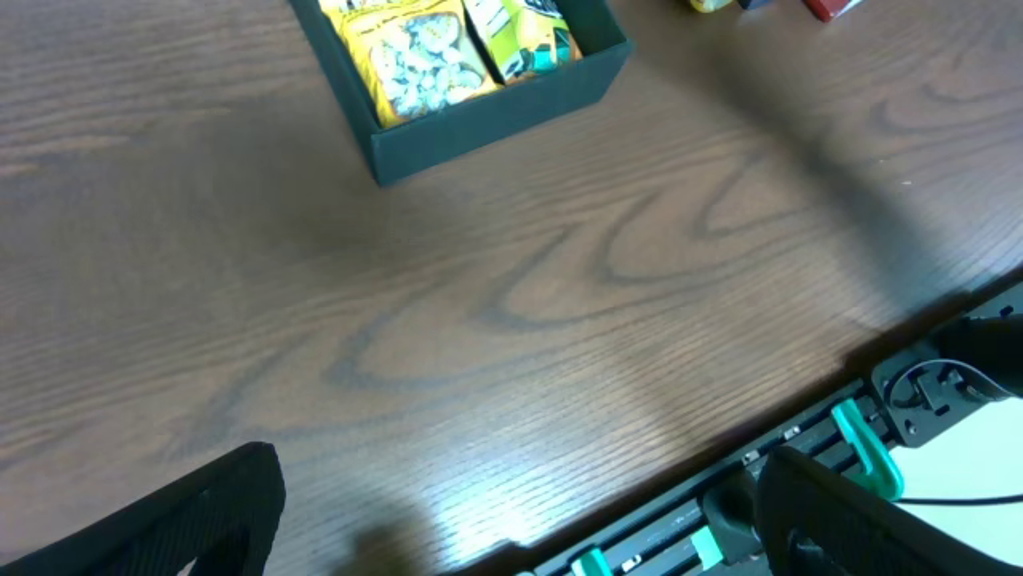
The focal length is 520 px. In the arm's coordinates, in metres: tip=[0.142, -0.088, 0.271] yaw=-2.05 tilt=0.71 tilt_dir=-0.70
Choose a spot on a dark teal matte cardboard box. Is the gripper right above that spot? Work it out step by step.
Dark teal matte cardboard box: at (406, 149)
Spot straight below the gripper: (437, 428)
Error right in the image ≈ -0.031 m
Error up in the image ≈ 0.187 m
Image right, in the arm's axes = (cos(yaw), sin(yaw)) = (cos(-2.05), sin(-2.05)) = (-0.461, -0.887)
Image up, in the arm's axes = (-sin(yaw), cos(yaw)) = (0.887, -0.461)
Move = error right × image right + error up × image up = -0.031 × (-0.461, -0.887) + 0.187 × (0.887, -0.461) = (0.180, -0.059) m
New position = tip + move = (0.142, -0.088) + (0.180, -0.059) = (0.322, -0.147) m
Distance to move = √(0.180² + (-0.059)²) = 0.189 m
Lined up (within 0.02 m)? 0.189 ≥ 0.02, so no
